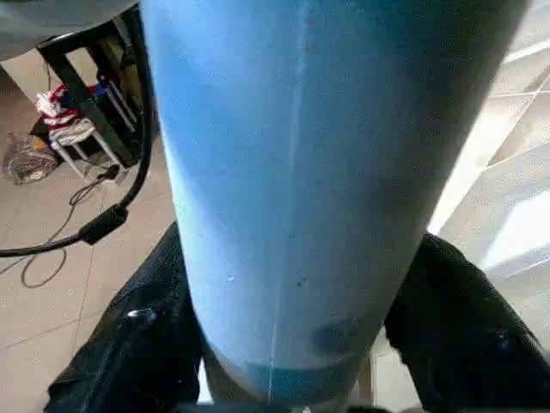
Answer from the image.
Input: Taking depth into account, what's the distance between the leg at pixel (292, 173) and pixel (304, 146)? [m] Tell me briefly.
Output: roughly 0.004 m
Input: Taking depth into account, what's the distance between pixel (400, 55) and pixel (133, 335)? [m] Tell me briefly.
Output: roughly 0.060 m
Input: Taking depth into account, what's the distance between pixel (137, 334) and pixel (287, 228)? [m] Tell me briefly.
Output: roughly 0.034 m
